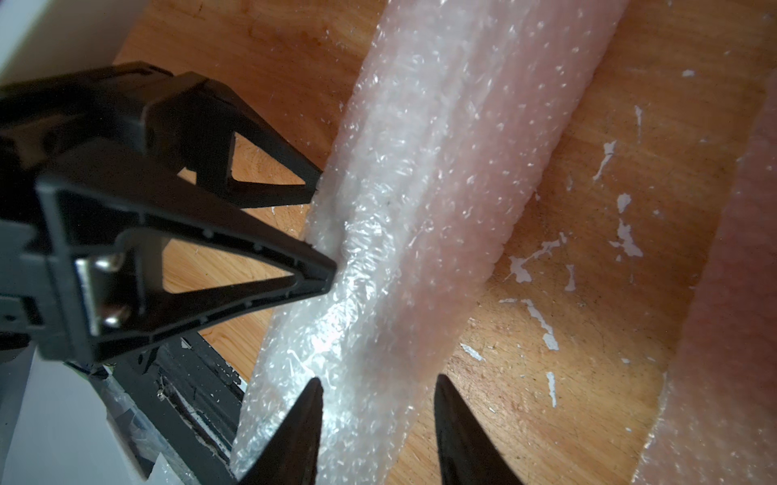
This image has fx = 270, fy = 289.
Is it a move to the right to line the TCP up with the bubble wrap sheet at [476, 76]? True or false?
True
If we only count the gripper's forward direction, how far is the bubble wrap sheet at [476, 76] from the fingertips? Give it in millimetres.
The bubble wrap sheet at [476, 76] is 50mm ahead.
